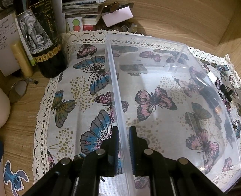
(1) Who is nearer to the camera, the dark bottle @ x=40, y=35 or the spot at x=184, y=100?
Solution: dark bottle @ x=40, y=35
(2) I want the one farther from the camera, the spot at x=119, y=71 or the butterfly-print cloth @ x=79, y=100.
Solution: spot at x=119, y=71
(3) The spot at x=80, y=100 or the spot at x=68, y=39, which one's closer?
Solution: spot at x=80, y=100
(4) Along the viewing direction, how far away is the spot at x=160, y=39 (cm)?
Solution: 17.6
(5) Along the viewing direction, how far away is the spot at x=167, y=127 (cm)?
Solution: 17.0
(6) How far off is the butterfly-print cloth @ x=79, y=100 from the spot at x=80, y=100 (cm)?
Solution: 0.1
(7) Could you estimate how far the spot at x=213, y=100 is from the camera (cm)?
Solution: 13.9
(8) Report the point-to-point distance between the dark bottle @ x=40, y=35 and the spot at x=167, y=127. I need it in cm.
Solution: 26.2
